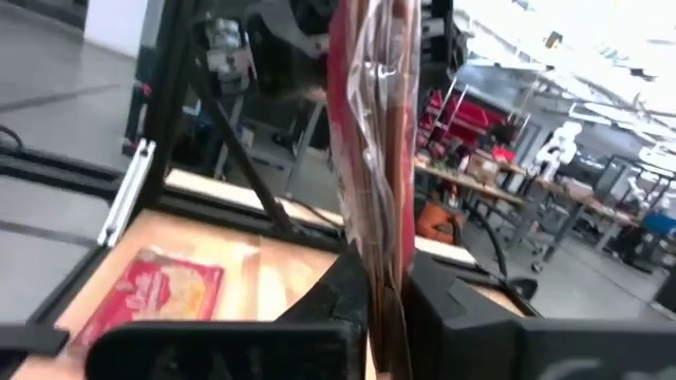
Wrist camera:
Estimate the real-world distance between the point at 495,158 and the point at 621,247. 9.4 feet.
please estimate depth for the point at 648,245 15.4 feet.
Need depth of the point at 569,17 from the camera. 13.2 feet.
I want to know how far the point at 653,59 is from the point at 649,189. 5.3 feet.
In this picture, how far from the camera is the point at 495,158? 12.0 feet.
